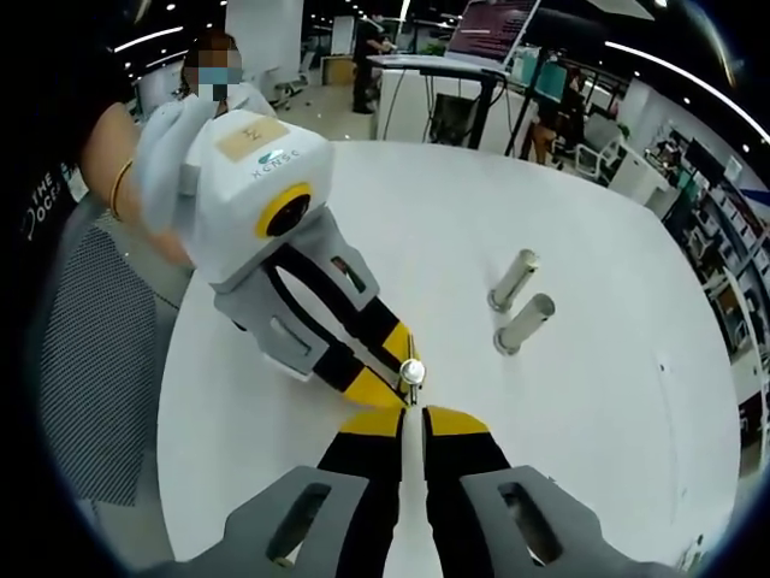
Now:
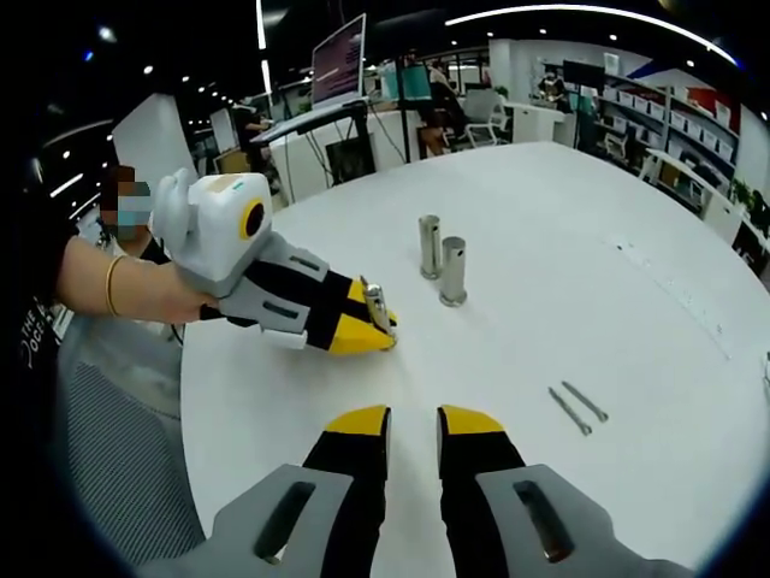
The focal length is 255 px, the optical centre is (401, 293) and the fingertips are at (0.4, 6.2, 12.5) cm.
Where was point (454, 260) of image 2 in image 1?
[534, 321]
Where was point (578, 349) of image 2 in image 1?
[581, 453]
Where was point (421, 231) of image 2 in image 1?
[515, 265]
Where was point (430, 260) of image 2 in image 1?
[506, 292]
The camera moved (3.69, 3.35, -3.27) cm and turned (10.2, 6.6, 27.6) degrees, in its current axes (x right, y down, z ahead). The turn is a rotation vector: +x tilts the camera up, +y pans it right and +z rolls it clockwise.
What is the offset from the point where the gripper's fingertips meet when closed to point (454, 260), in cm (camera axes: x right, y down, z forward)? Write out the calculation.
Match in image 1: (534, 321)
Lens distortion: too large to triangulate
Depth by eye ≈ 20.0 cm
Right of the camera = (x - centre x) · depth / focal length = (454 - 401) · 20.0 / 255 = 4.2 cm
Down from the camera = (y - centre y) · depth / focal length = (260 - 293) · 20.0 / 255 = -2.6 cm
Offset = (right, down, depth) - fingertips = (4.2, -2.6, 20.0) - (0.4, 6.2, 12.5) = (3.8, -8.8, 7.5) cm
Would the fingertips close on that exact spot? no
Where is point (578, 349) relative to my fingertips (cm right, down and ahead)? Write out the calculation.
Match in image 1: (581, 453)
Lens distortion: too large to triangulate
Depth by eye ≈ 18.0 cm
Right of the camera ≈ 15.4 cm
Down from the camera ≈ 4.9 cm
Offset = (right, down, depth) - fingertips = (15.4, 4.9, 18.0) - (0.4, 6.2, 12.5) = (15.0, -1.3, 5.5) cm
Would the fingertips close on that exact spot? no
